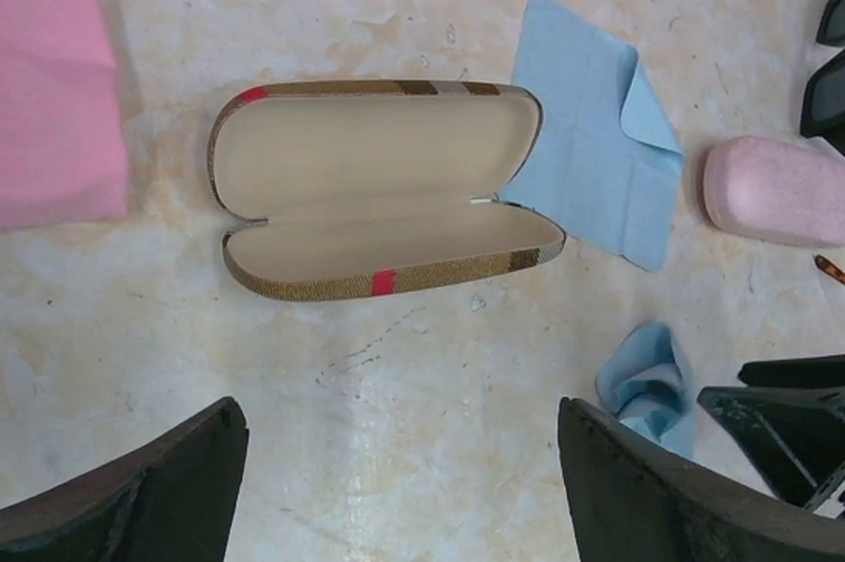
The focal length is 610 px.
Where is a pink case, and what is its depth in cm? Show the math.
Position in the image: (773, 190)
Endpoints: (775, 242), (794, 146)
Apparent size = sqrt((794 - 775)^2 + (242 - 146)^2) = 98 px
True size: about 6.3 cm
Distance from the camera = focal length * true size / apparent size = 610 * 6.3 / 98 = 39.2 cm
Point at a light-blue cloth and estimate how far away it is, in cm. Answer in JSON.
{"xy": [601, 170], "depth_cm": 36.7}
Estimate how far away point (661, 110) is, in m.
0.379
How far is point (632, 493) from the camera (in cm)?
10.1
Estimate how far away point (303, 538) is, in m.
0.270
